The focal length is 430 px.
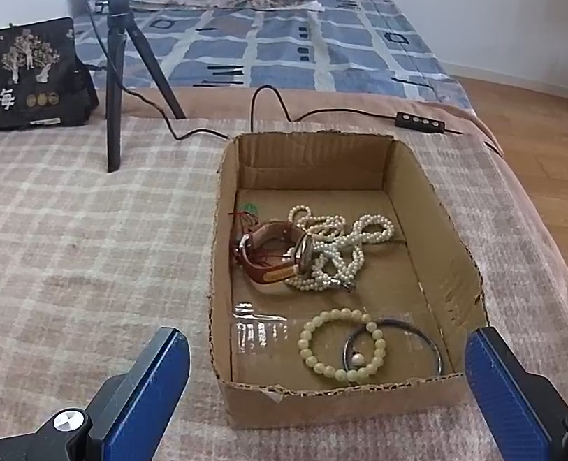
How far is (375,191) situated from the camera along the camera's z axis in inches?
17.17

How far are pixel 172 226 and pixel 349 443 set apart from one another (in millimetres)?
248

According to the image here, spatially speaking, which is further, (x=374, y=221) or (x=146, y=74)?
(x=146, y=74)

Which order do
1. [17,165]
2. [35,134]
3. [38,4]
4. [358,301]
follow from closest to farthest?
[358,301]
[17,165]
[35,134]
[38,4]

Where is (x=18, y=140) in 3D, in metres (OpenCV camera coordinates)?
(-0.374, -0.121, 0.508)

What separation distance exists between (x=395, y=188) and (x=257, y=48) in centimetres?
56.0

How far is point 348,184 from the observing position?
435mm

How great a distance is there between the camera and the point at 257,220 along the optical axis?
1.278 feet

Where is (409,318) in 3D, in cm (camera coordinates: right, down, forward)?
(9.4, 6.7, 31.3)

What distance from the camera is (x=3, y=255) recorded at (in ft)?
1.159

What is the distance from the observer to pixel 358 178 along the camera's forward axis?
1.419ft

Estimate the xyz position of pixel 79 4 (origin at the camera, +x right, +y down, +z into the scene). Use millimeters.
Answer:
(-638, -670, 1067)

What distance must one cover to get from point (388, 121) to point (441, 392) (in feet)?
1.398

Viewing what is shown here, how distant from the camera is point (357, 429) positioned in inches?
10.05

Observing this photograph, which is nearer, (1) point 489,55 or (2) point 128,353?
(2) point 128,353

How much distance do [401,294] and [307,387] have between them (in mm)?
116

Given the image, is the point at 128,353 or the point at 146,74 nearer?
the point at 128,353

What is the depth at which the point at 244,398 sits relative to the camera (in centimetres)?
21.7

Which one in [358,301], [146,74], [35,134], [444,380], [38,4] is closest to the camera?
[444,380]

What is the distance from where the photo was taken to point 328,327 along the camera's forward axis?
1.008ft

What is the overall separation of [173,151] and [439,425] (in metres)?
0.399

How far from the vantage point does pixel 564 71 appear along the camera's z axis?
5.106 ft

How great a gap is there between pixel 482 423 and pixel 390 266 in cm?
15.5
